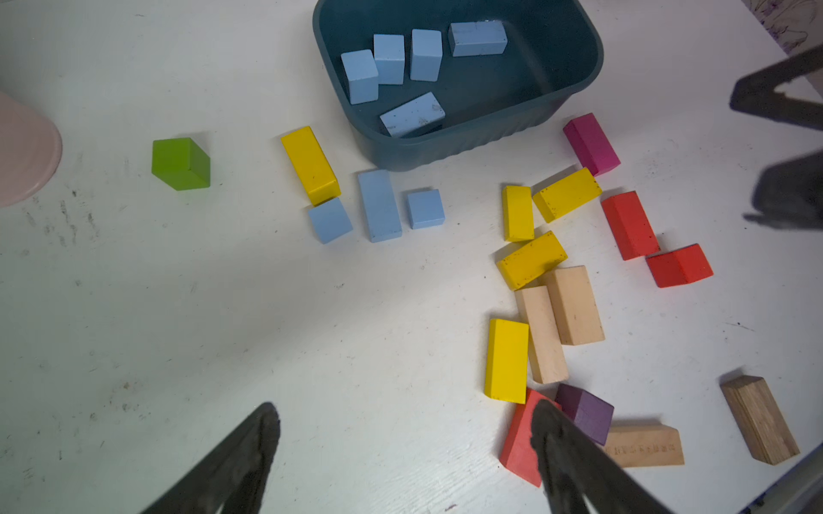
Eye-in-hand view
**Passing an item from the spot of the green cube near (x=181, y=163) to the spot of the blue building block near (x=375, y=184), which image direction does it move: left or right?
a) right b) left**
a) right

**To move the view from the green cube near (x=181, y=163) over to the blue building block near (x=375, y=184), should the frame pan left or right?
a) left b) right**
b) right

